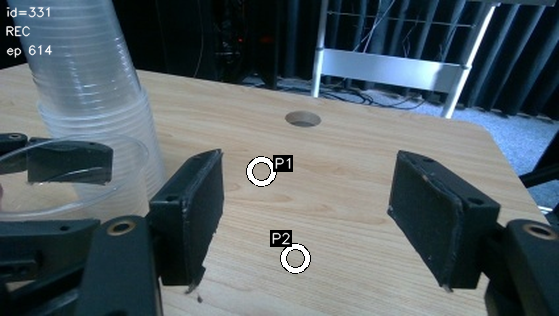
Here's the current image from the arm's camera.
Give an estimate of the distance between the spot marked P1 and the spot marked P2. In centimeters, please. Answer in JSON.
{"value_cm": 10.9}

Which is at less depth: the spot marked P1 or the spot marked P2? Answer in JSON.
{"value": "spot marked P2"}

